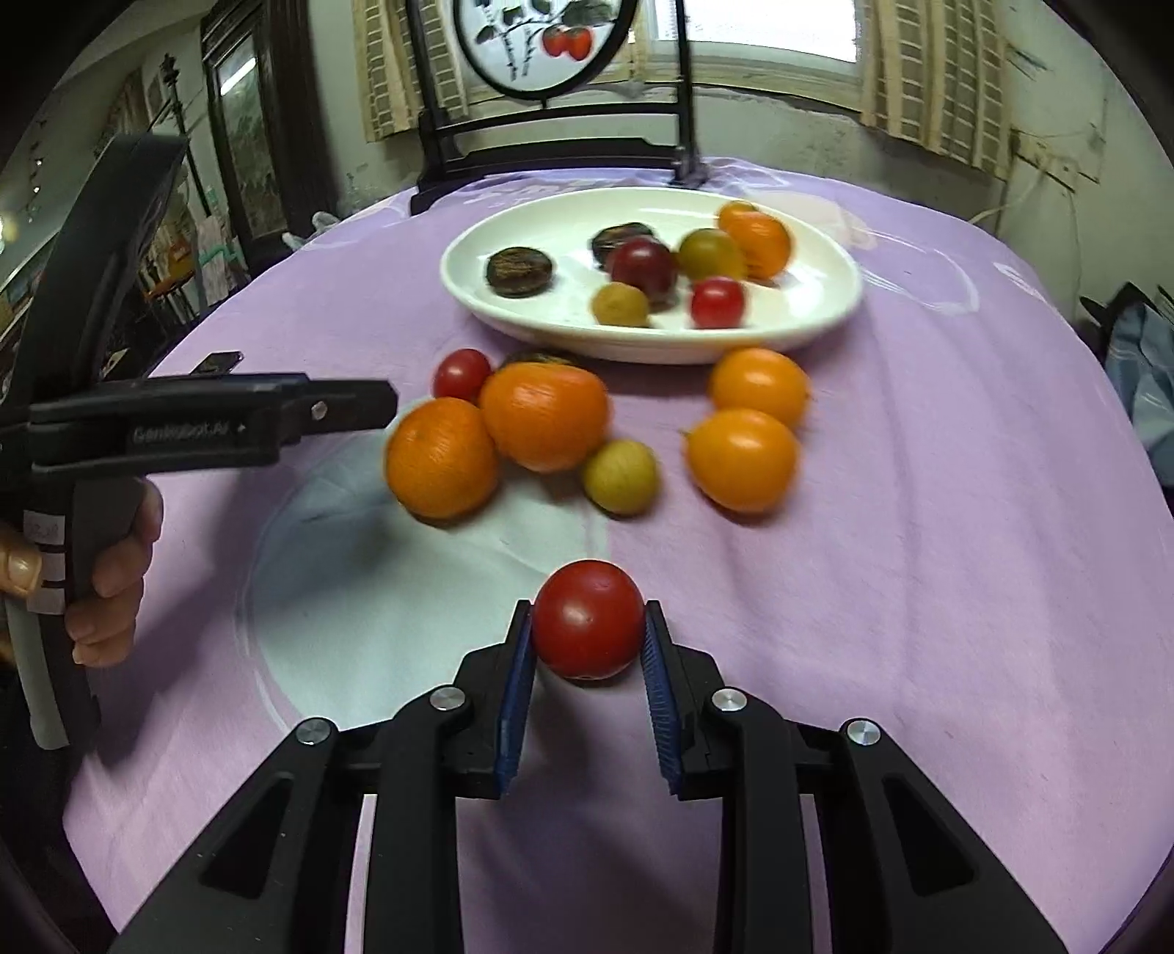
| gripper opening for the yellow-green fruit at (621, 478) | 2.5 centimeters |
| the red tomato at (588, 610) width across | 2.8 centimeters |
